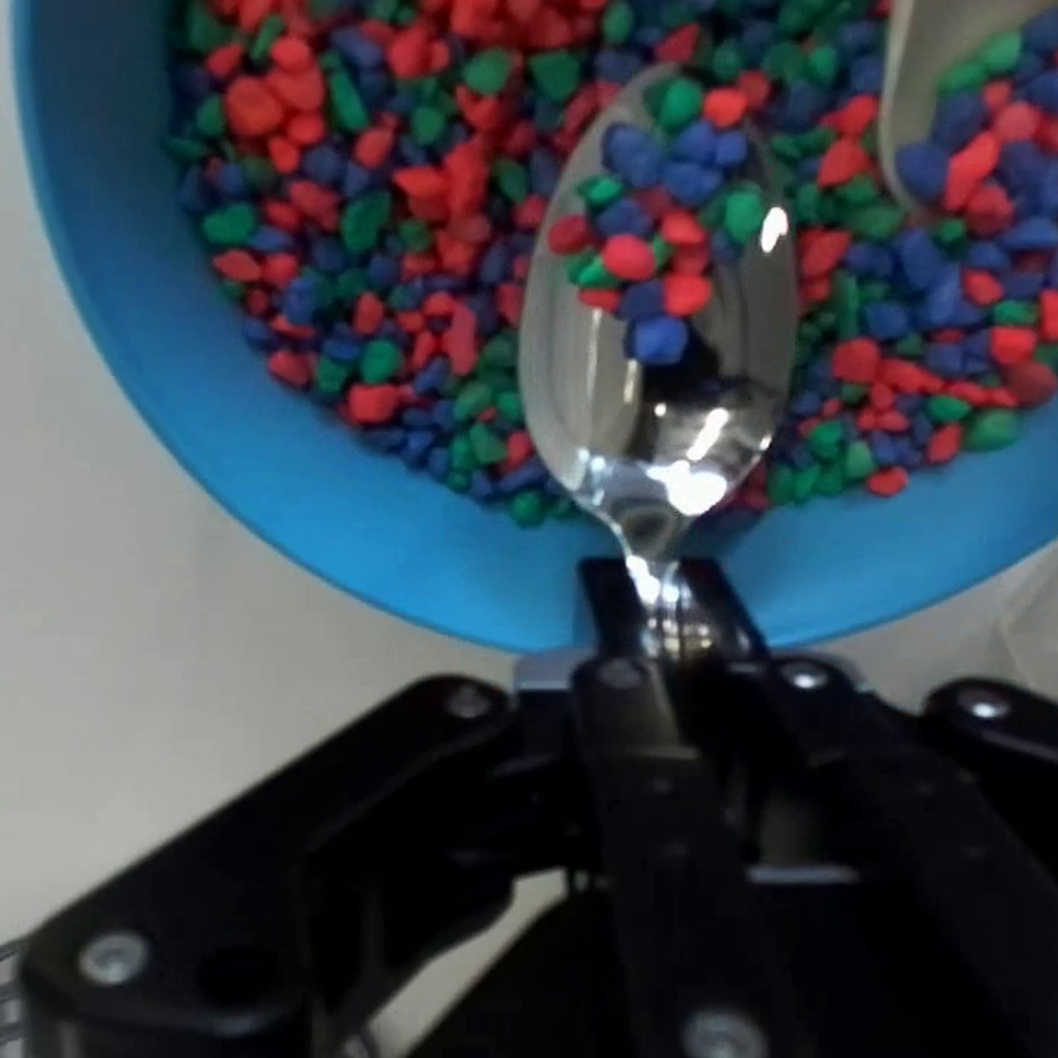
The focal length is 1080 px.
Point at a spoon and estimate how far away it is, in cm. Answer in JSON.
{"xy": [654, 435], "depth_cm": 16.4}
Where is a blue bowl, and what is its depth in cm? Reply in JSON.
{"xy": [844, 563], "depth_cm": 18.8}
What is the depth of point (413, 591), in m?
0.188
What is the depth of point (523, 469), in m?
0.197
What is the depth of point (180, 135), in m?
0.163
